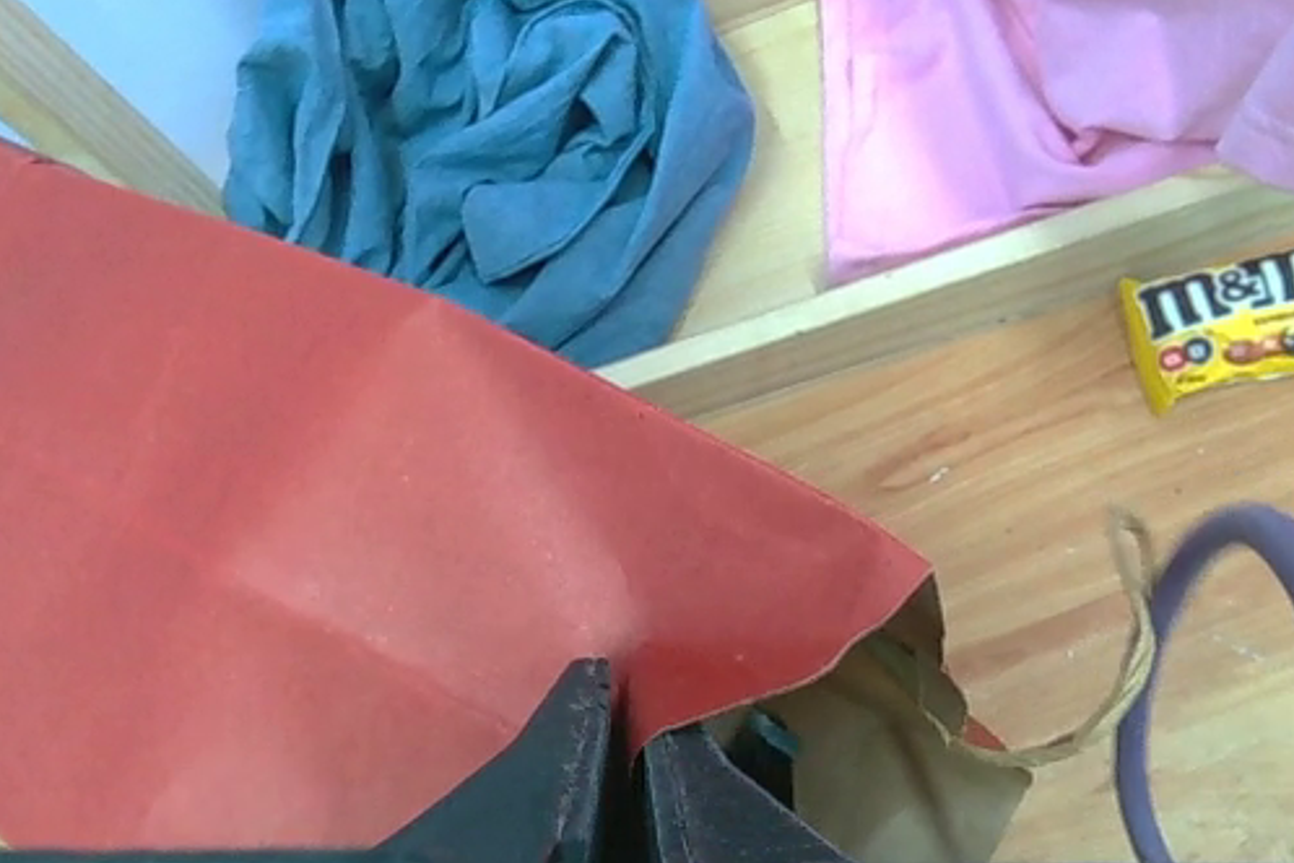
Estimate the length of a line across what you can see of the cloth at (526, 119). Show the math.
Physical span: about 22.9 cm
Edge pixels: (266, 12), (730, 204)
Span in pixels = sqrt((730 - 266)^2 + (204 - 12)^2) = 502 px
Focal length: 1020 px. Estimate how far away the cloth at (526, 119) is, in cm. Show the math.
Distance = focal length * physical span / span in pixels = 1020 * 22.9 / 502 = 46.5 cm
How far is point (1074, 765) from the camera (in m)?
0.415
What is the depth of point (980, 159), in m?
0.482
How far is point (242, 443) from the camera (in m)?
0.176
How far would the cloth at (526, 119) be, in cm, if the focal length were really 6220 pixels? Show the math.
Distance = focal length * physical span / span in pixels = 6220 * 22.9 / 502 = 283.7 cm
